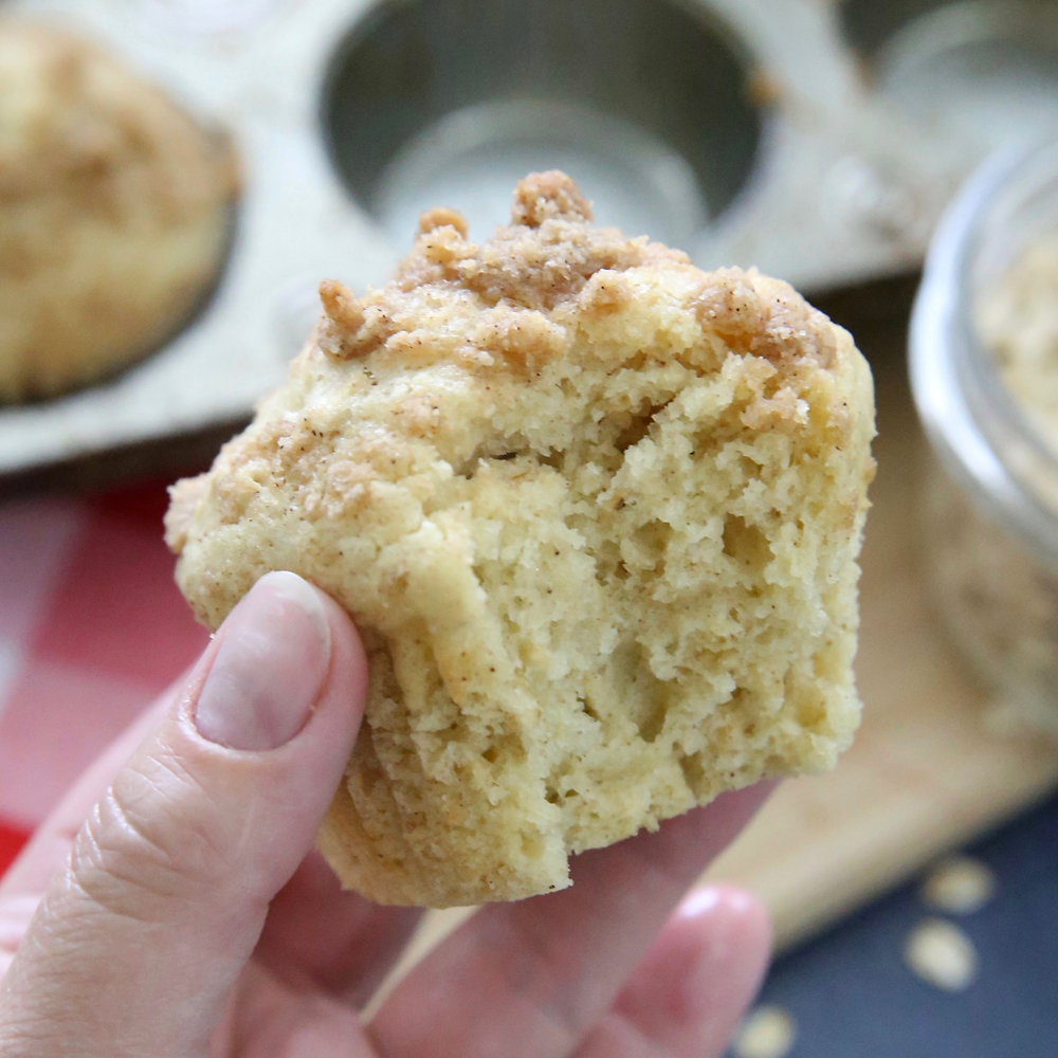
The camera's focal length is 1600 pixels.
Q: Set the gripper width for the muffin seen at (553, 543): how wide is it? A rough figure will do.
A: 6 centimetres.
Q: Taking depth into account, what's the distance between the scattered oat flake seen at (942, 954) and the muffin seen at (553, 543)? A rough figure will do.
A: 11 centimetres.
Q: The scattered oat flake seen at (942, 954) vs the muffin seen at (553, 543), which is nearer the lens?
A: The muffin.
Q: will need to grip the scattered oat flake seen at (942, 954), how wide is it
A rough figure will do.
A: 1 centimetre.
